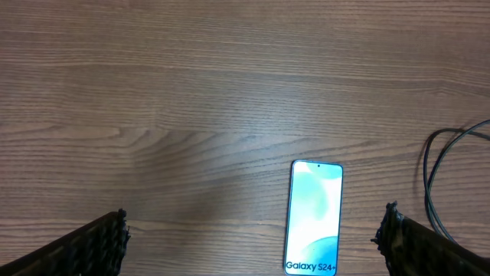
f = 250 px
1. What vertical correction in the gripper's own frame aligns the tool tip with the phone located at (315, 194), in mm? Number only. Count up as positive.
-152
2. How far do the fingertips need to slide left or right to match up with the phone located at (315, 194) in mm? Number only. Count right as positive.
+99
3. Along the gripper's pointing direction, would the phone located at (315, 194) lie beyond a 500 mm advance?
no
